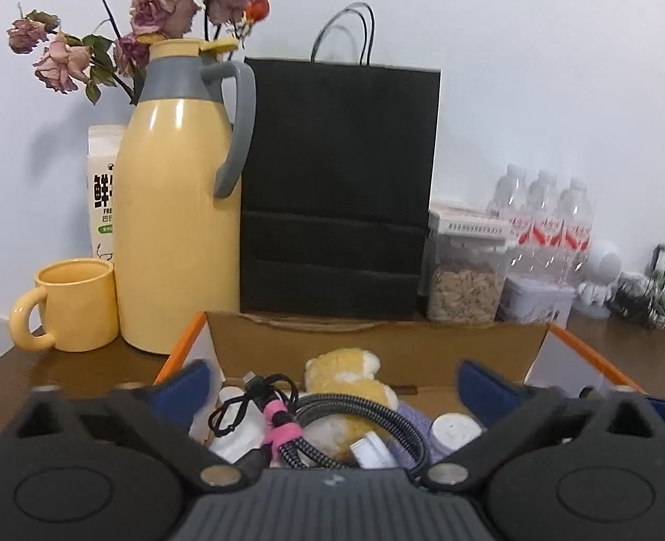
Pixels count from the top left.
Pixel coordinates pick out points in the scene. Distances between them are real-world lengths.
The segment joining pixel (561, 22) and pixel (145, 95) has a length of 26in.
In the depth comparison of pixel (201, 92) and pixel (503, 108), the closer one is pixel (201, 92).
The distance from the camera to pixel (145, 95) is 13in.
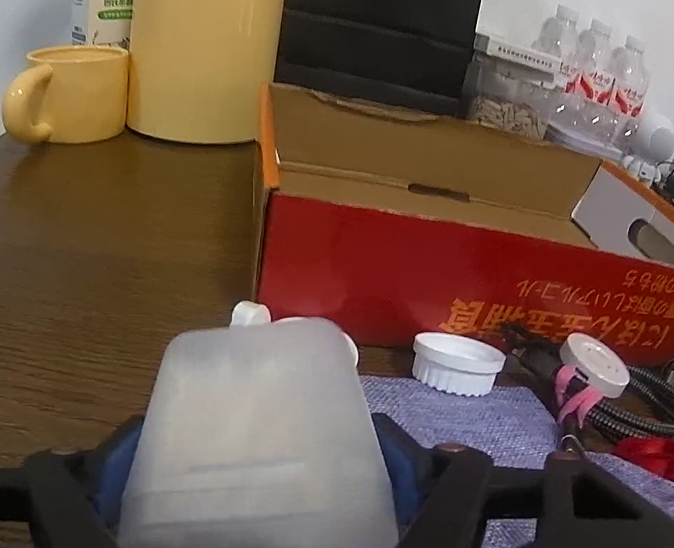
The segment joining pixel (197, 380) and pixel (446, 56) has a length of 21in.
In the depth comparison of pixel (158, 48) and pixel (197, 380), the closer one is pixel (197, 380).
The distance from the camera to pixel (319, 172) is 17in.
